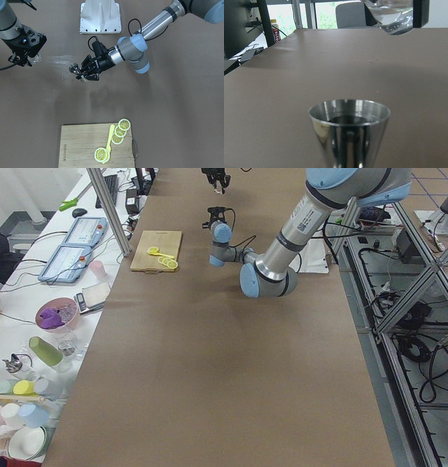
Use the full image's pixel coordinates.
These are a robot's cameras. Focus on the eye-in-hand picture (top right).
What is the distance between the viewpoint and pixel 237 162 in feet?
1.17

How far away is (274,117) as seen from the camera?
466 millimetres

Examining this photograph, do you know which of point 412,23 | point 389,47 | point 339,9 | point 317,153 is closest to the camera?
point 412,23

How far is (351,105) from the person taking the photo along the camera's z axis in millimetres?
143

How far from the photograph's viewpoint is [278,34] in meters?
1.18

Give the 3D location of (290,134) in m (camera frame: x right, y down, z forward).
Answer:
(-0.091, 0.100, 0.412)

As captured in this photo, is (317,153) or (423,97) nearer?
(317,153)

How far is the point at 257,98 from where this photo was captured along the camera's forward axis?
54.1cm

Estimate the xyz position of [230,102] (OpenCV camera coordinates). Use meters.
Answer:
(-0.275, 0.048, 0.533)

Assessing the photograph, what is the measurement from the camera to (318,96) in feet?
1.75

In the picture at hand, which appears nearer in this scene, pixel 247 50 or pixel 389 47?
pixel 389 47

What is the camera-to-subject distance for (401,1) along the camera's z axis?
0.680ft

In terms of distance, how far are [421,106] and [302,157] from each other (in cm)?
28.5

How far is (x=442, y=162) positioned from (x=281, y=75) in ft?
1.64

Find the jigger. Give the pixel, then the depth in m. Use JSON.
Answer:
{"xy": [349, 133], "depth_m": 0.107}

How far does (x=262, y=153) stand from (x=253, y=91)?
0.25 m

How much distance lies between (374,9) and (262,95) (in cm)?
43.4

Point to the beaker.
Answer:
(387, 7)

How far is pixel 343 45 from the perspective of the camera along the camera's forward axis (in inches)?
35.72
